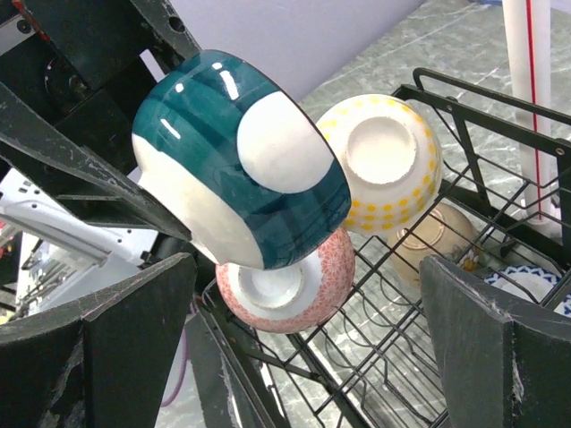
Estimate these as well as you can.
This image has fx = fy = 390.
**Question:** closer to the fingers: the beige bowl at (447, 242) or the pink-red patterned bowl at (285, 299)
**Answer:** the pink-red patterned bowl

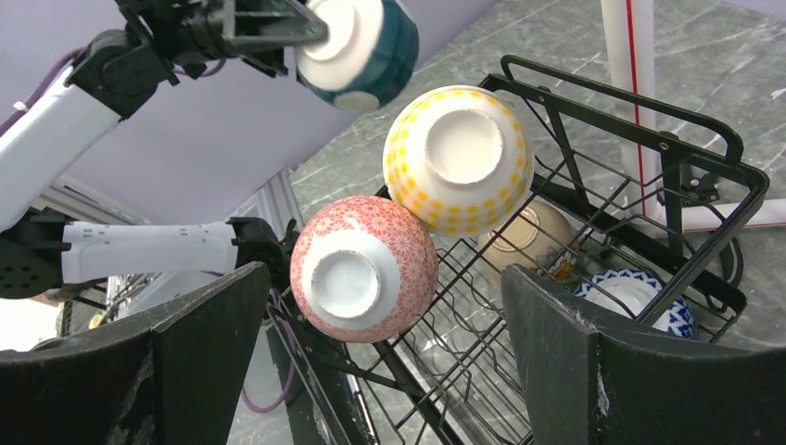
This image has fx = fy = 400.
**Question:** closer to the fingers: the beige bowl at (527, 238) or the pink-red patterned bowl at (364, 255)
**Answer:** the pink-red patterned bowl

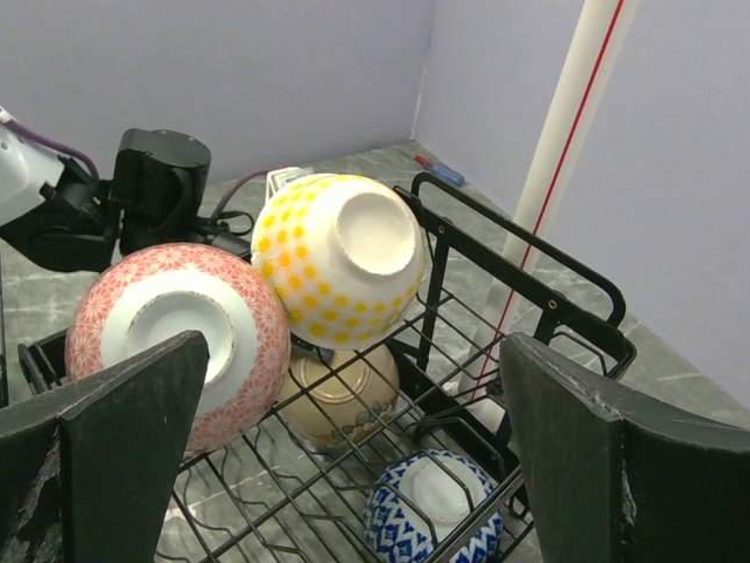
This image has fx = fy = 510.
**Question:** closer to the fingers: the white bowl at (336, 231) or the blue-white bowl at (416, 480)
**Answer:** the white bowl

